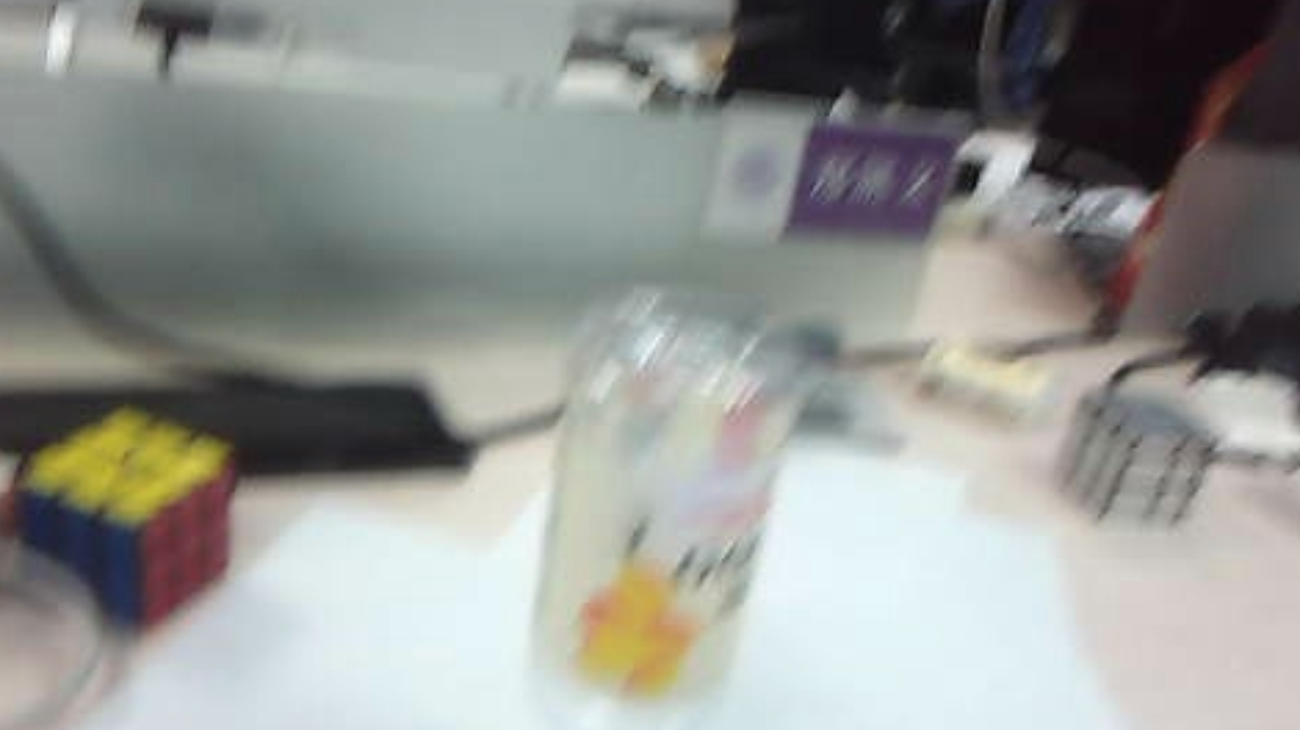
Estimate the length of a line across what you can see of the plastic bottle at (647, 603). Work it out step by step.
Physical size: about 5.9 cm
Opposite edges: (541, 573), (738, 629)
Size in the image = sqrt((738 - 541)^2 + (629 - 573)^2) = 205 px
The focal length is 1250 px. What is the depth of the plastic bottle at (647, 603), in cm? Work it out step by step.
Distance from the camera = focal length * physical size / size in the image = 1250 * 5.9 / 205 = 36.0 cm
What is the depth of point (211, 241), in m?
0.69
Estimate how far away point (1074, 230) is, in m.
1.17
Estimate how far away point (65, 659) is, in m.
0.47
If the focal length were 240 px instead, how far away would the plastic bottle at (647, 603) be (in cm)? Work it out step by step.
Distance from the camera = focal length * physical size / size in the image = 240 * 5.9 / 205 = 6.9 cm
